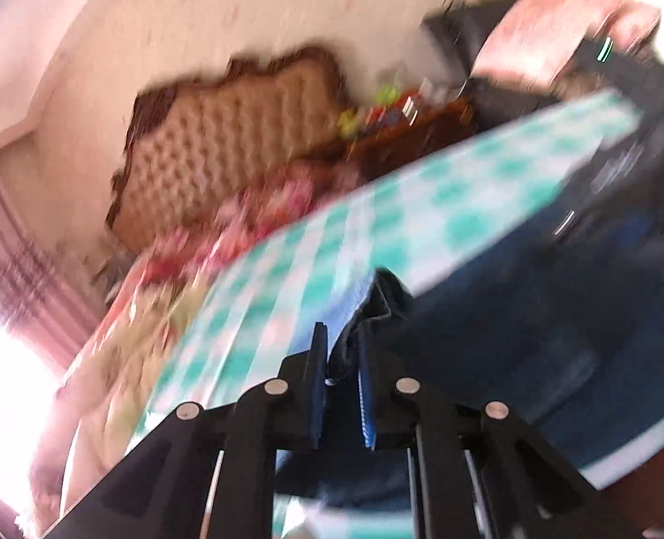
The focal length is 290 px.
As the crow flies, the surface at x=551, y=107 to the surface at x=517, y=63 is 8 inches.
The surface at x=132, y=246 lies at roughly 82 inches from the camera.
A string stretched from the surface at x=132, y=246 to the surface at x=440, y=125 would measure 96 inches.
Looking through the camera, the surface at x=245, y=21 is about 44 inches away.
